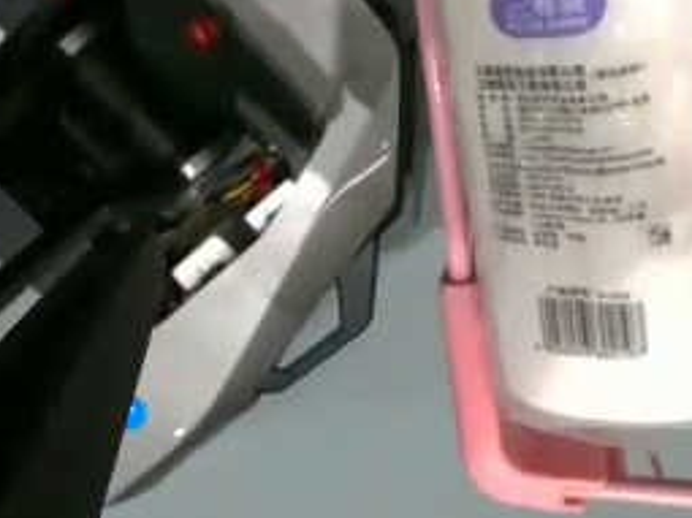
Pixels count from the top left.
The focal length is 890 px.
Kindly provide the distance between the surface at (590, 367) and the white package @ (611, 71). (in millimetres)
74 mm or so.

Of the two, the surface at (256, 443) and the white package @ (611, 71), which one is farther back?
The surface at (256, 443) is the farther one.

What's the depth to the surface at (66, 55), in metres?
I'd say 0.808 m.

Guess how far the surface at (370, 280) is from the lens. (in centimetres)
It's about 84.9 cm away.

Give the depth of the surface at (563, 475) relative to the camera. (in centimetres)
Depth: 27.1 cm.

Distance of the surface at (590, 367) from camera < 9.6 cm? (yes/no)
No

